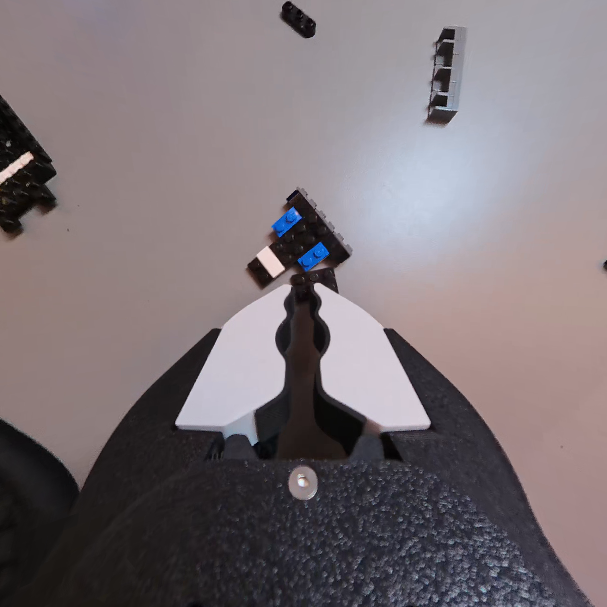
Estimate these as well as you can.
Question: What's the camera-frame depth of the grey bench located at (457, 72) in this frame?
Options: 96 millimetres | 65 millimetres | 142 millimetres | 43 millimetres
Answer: 142 millimetres

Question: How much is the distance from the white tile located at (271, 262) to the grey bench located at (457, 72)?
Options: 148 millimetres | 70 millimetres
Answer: 148 millimetres

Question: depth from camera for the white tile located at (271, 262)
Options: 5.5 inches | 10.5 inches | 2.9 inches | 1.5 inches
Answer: 5.5 inches

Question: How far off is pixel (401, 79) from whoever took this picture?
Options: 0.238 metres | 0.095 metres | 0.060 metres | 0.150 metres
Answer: 0.150 metres

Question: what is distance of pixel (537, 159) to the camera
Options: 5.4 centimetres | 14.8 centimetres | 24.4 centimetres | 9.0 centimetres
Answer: 14.8 centimetres

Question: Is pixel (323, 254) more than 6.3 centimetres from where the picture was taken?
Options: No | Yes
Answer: Yes

